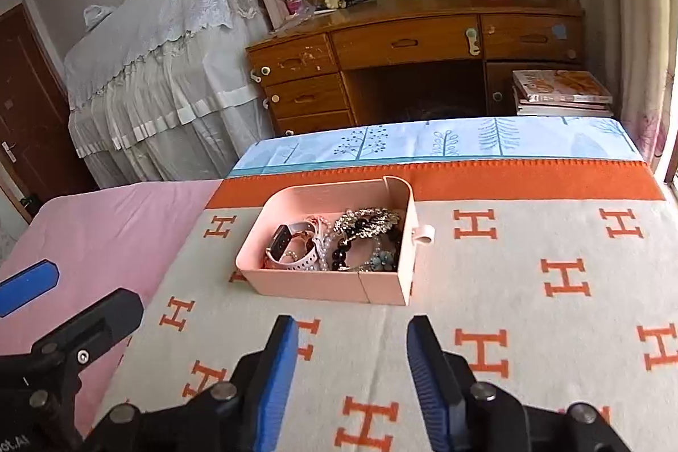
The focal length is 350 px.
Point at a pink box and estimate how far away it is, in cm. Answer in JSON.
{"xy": [389, 192], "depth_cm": 38.8}
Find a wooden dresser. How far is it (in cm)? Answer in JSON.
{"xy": [437, 53], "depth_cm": 98.2}
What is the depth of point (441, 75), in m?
1.326
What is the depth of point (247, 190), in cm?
53.0
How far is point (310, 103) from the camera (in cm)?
127.0
